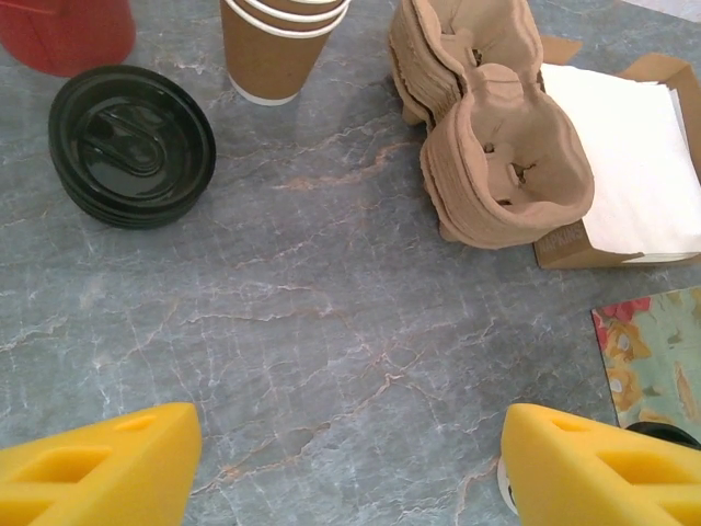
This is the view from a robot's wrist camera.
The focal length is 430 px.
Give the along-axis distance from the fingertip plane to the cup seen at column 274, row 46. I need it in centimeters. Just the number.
24.1
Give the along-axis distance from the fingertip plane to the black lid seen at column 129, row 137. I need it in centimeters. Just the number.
19.8
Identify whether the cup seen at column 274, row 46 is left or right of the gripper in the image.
left
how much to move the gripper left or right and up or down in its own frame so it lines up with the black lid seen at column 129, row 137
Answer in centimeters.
left 13.6, then up 2.8
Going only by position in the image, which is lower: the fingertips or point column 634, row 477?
point column 634, row 477
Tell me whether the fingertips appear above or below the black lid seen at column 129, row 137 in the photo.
below
